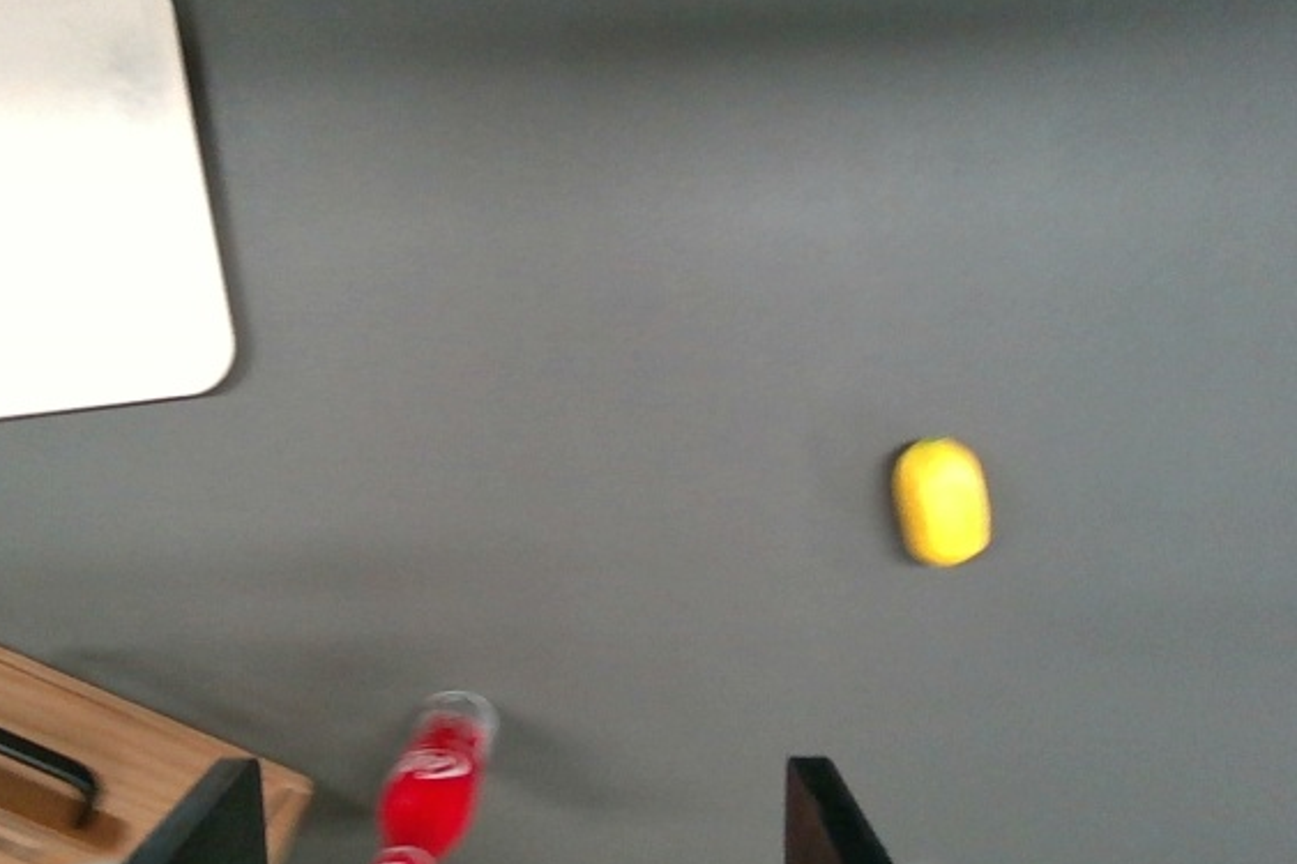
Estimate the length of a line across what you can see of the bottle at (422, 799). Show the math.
True span ≈ 5.4 cm
Edge pixels: (385, 782), (468, 822)
Span in the image = √((468 − 385)² + (822 − 782)²) = 92 px
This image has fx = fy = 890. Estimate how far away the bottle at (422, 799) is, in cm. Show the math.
Distance = focal length × true span ÷ span in the image = 890 × 5.4 ÷ 92 = 52.2 cm
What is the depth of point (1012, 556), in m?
0.592
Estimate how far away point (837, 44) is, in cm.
53.2
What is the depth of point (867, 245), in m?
0.555
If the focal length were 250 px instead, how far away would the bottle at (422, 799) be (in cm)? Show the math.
Distance = focal length × true span ÷ span in the image = 250 × 5.4 ÷ 92 = 14.7 cm
